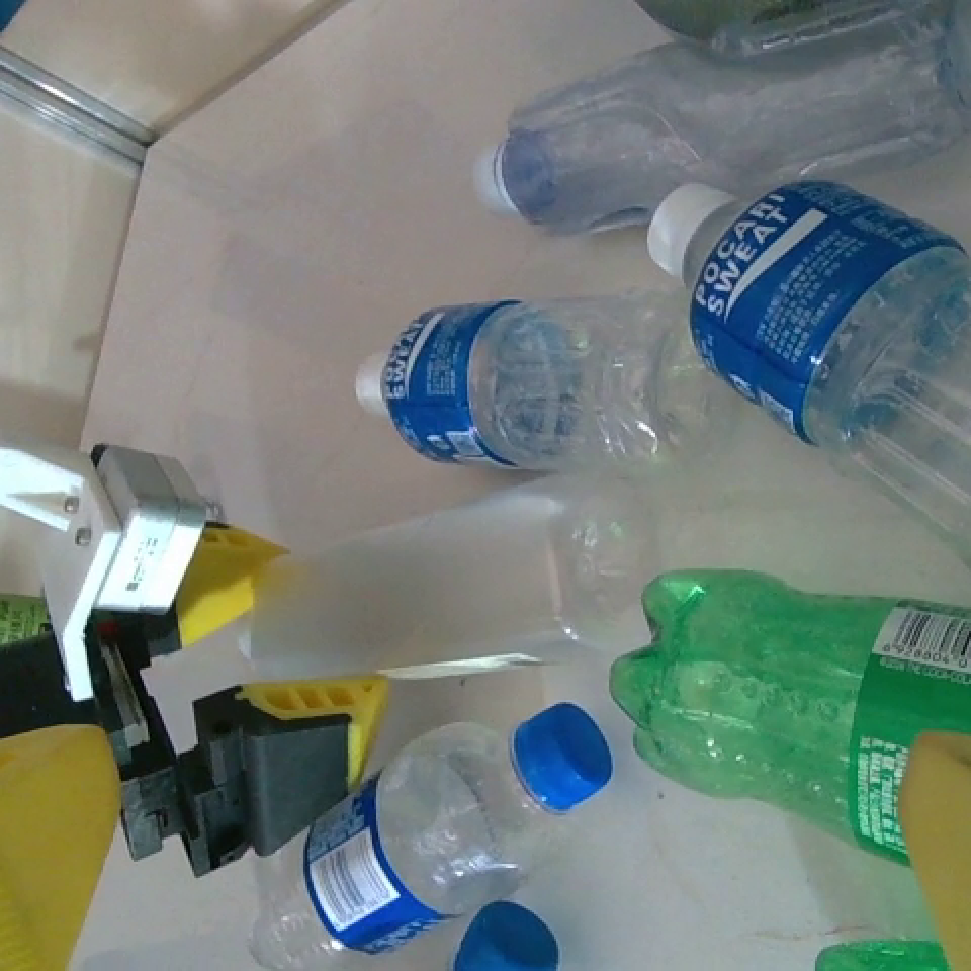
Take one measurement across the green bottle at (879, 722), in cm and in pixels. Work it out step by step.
Actual size ≈ 5.5 cm
Edges: (859, 846), (899, 602)
Size in pixels = sqrt((899 - 859)^2 + (846 - 602)^2) = 247 px
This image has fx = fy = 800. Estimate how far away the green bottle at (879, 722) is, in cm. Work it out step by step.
Distance from the camera = focal length * actual size / size in pixels = 800 * 5.5 / 247 = 17.8 cm
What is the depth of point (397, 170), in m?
0.446
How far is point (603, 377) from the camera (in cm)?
24.0
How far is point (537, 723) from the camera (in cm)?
25.2
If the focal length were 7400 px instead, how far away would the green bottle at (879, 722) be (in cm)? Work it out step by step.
Distance from the camera = focal length * actual size / size in pixels = 7400 * 5.5 / 247 = 164.8 cm
